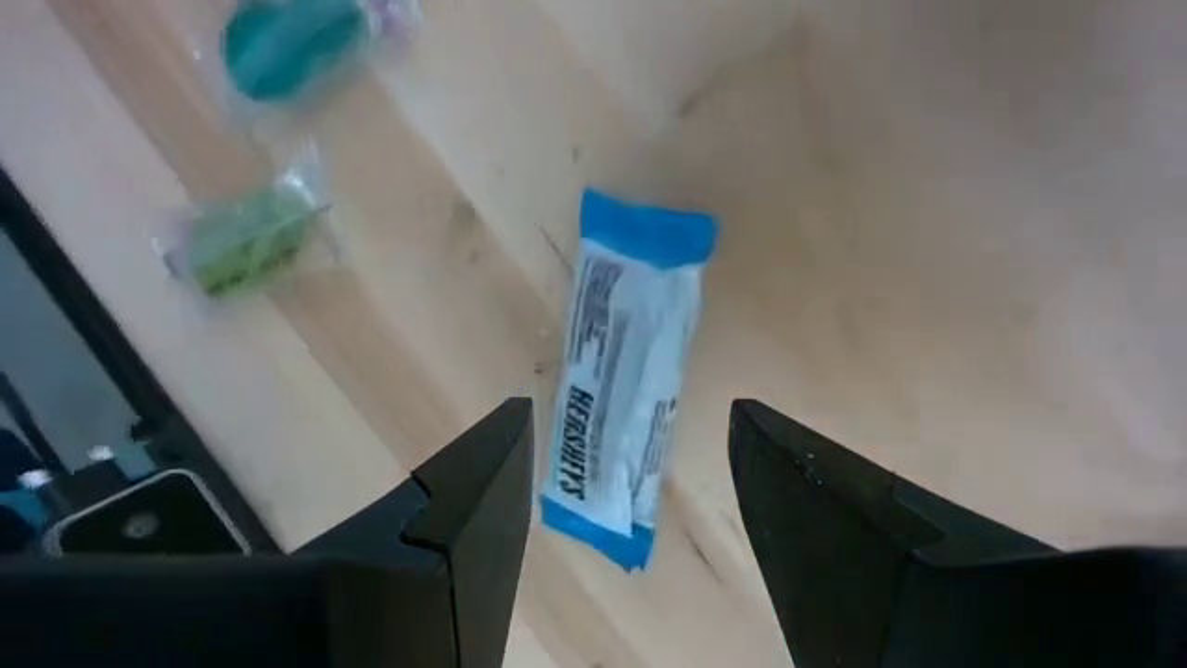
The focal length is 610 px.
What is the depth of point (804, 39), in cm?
12.7
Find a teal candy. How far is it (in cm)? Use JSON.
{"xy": [293, 43], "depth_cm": 16.1}
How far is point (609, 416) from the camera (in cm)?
14.6
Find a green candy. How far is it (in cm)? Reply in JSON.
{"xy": [243, 244], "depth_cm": 18.3}
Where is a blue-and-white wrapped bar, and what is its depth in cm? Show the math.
Location: (622, 379)
Edges: (563, 370), (677, 394)
Apparent size = √((677 - 563)² + (394 - 370)²) = 116 px
True size ≈ 2.9 cm
Depth = focal length × true size / apparent size = 610 × 2.9 / 116 = 15.2 cm
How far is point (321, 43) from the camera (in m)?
0.16
